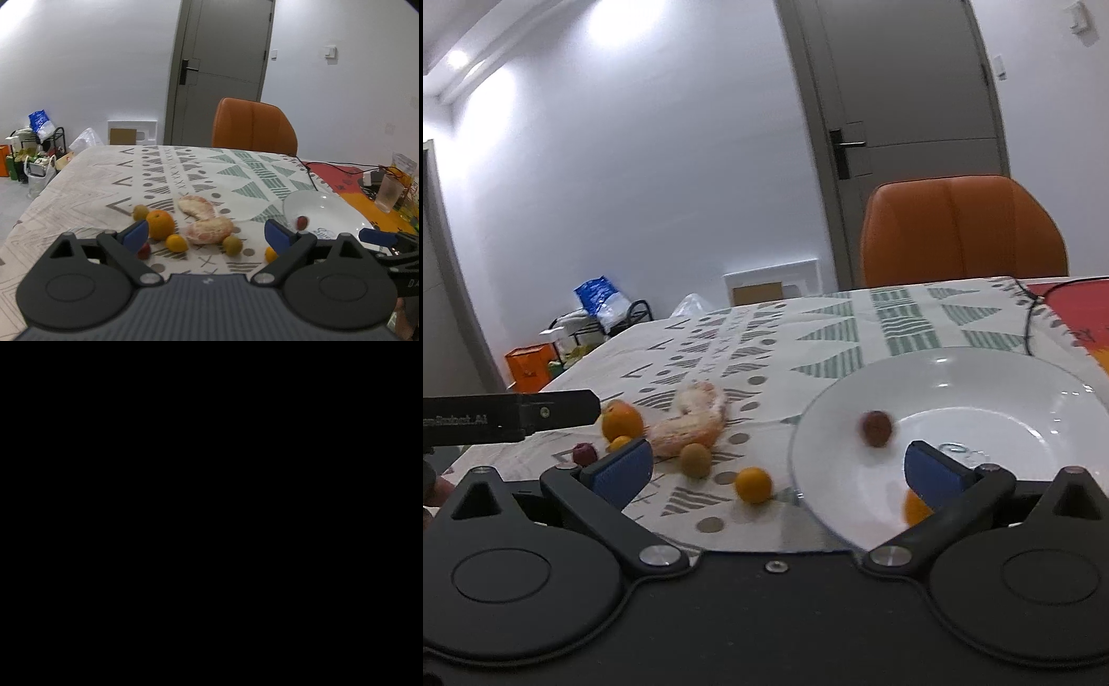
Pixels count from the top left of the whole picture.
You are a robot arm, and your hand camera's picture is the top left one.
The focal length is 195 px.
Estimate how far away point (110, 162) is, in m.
0.419
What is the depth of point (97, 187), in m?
0.324
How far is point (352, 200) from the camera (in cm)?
44.4
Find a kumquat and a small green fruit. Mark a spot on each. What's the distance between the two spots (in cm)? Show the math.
Kumquat: pixel (177, 242), depth: about 22.7 cm
Small green fruit: pixel (232, 245), depth: about 23.7 cm
Gap in the image plane: about 7.0 cm
Depth gap = 23.7 - 22.7 = 1.0 cm
Total distance = sqrt(gap in the image plane^2 + depth gap^2) = sqrt(7.0^2 + 1.0^2) = 7.1 cm
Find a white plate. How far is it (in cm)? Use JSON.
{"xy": [332, 207], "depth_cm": 33.8}
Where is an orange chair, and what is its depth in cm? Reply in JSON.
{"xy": [254, 126], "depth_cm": 90.0}
